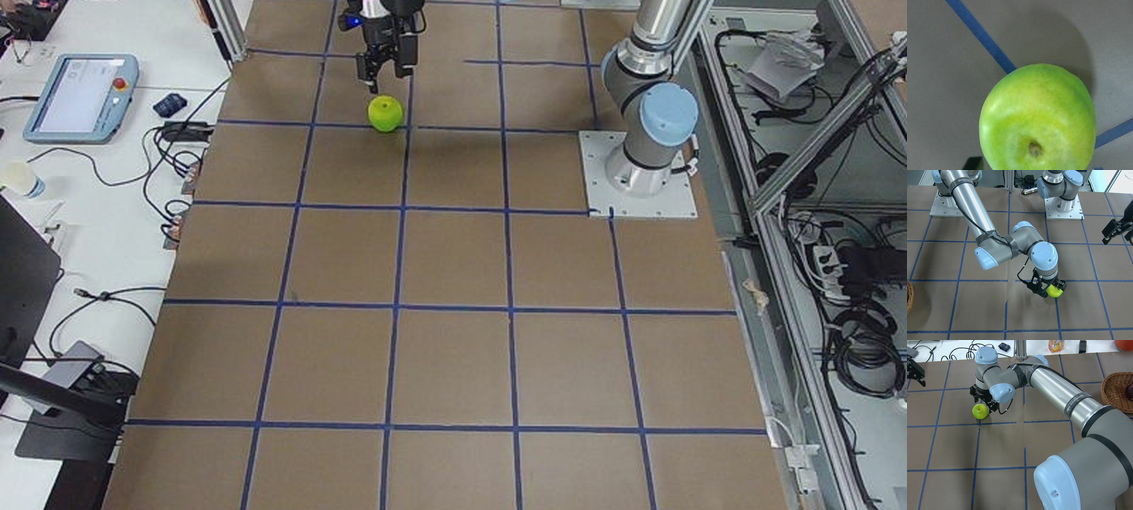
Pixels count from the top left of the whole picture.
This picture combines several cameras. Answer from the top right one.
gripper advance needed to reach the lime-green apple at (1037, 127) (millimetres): 9
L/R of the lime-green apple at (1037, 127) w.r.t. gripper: left
